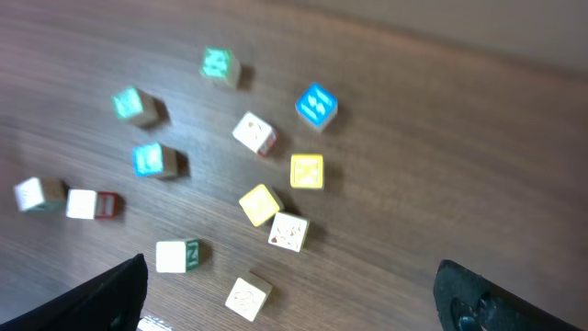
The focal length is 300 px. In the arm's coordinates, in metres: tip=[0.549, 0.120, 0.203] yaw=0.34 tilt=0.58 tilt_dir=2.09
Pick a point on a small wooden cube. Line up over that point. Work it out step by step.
Small wooden cube: pixel (252, 289)
Going straight down, the gripper lands at: (315, 229)
Offset right in the picture ≈ -0.059 m
Offset up in the picture ≈ -0.055 m
Picture right, in the arm's axes = (cos(yaw), sin(yaw)) = (cos(0.34), sin(0.34)) = (0.943, 0.333)
Picture up, in the arm's axes = (-sin(yaw), cos(yaw)) = (-0.333, 0.943)
Move = offset right × picture right + offset up × picture up = -0.059 × (0.943, 0.333) + (-0.055) × (-0.333, 0.943) = (-0.037, -0.072) m
Target = tip + move = (0.549, 0.120) + (-0.037, -0.072) = (0.512, 0.048) m
Length of the move = √((-0.037)² + (-0.072)²) = 0.081 m
Already lined up (within 0.02 m)? 0.081 ≥ 0.02, so no
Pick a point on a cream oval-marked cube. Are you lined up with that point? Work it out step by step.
Cream oval-marked cube: pixel (288, 231)
Going straight down, the gripper lands at: (315, 229)
Offset right in the picture ≈ -0.024 m
Offset up in the picture ≈ 0.000 m
Picture right, in the arm's axes = (cos(yaw), sin(yaw)) = (cos(0.34), sin(0.34)) = (0.943, 0.333)
Picture up, in the arm's axes = (-sin(yaw), cos(yaw)) = (-0.333, 0.943)
Move = offset right × picture right + offset up × picture up = -0.024 × (0.943, 0.333) + 0.000 × (-0.333, 0.943) = (-0.023, -0.008) m
Target = tip + move = (0.549, 0.120) + (-0.023, -0.008) = (0.526, 0.112) m
Length of the move = √((-0.023)² + (-0.008)²) = 0.024 m
Lined up (within 0.02 m)? 0.024 ≥ 0.02, so no
